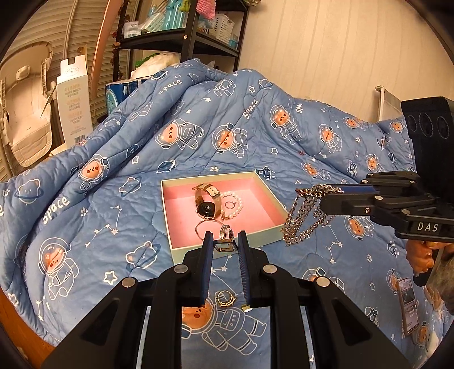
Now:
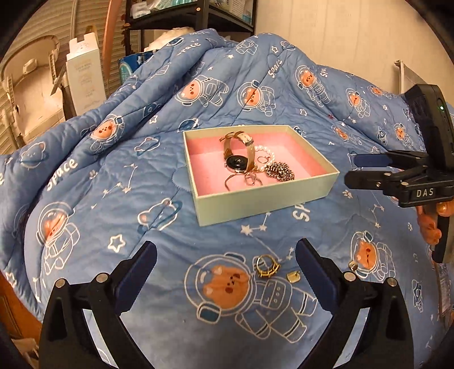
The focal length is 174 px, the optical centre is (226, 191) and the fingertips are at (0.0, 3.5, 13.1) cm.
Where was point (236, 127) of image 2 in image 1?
[208, 174]
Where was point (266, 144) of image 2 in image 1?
[234, 189]
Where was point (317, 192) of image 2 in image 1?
[274, 237]
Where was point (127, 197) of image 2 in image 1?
[115, 238]
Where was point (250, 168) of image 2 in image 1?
[217, 215]
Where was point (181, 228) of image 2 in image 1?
[160, 268]
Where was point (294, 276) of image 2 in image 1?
[247, 307]
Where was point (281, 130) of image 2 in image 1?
[248, 176]
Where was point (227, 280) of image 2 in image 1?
[195, 308]
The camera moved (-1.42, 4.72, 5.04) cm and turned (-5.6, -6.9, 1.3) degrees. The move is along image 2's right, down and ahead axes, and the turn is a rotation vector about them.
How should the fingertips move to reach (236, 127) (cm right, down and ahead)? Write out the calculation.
In image 1: (208, 174)
Lens distortion: too large to triangulate
Depth ≈ 28.1 cm
Right of the camera ≈ 1.7 cm
Down from the camera ≈ -10.9 cm
Offset = (right, down, depth) - fingertips = (1.7, -10.9, 28.1) - (0.0, 3.5, 13.1) = (1.7, -14.4, 15.0) cm
Between the fingers? no
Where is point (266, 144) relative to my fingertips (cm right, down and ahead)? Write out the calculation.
In image 1: (234, 189)
Lens distortion: too large to triangulate
Depth ≈ 32.3 cm
Right of the camera ≈ 7.7 cm
Down from the camera ≈ -9.1 cm
Offset = (right, down, depth) - fingertips = (7.7, -9.1, 32.3) - (0.0, 3.5, 13.1) = (7.7, -12.6, 19.2) cm
Between the fingers? no
